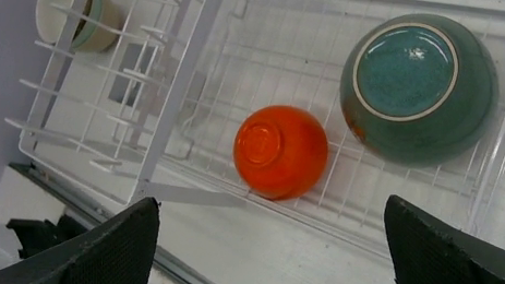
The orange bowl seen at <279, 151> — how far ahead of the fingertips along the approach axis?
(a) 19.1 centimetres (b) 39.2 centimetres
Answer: (a)
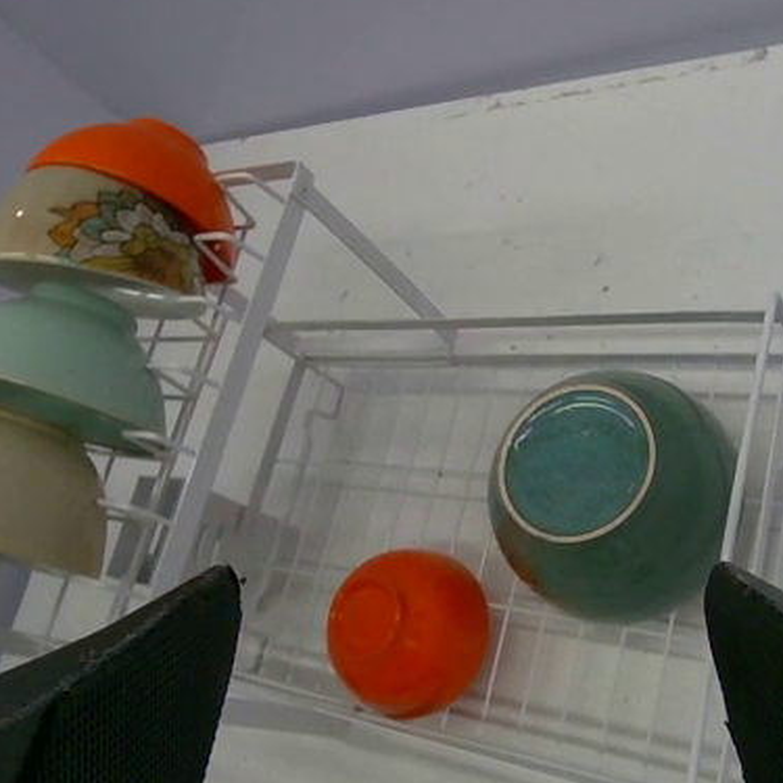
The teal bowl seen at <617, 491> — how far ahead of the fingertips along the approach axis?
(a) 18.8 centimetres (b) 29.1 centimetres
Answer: (a)
